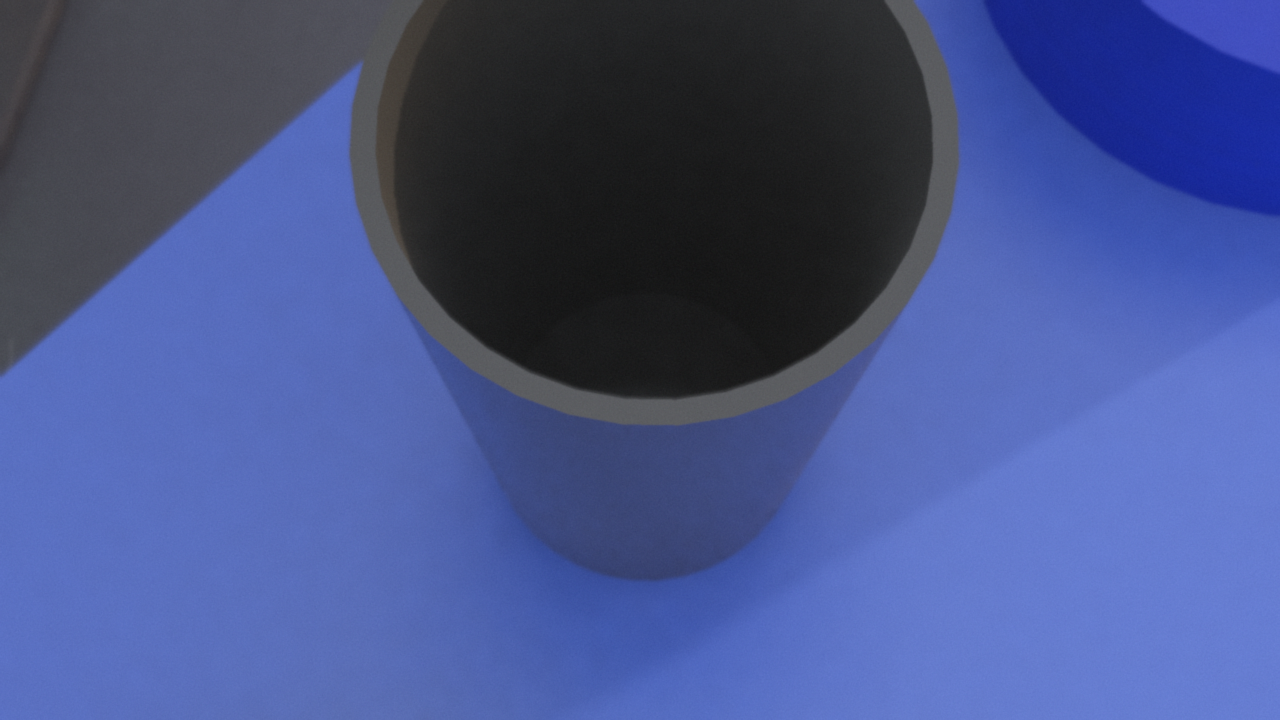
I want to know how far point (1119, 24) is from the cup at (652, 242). 0.077 metres
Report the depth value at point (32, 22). 0.727 metres
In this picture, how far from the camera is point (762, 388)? 0.274 metres
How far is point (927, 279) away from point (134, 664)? 0.138 metres
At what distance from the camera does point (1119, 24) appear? 0.372 metres
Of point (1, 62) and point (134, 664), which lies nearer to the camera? Point (134, 664)
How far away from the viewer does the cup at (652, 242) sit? 0.378 metres
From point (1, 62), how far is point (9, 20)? 0.014 metres
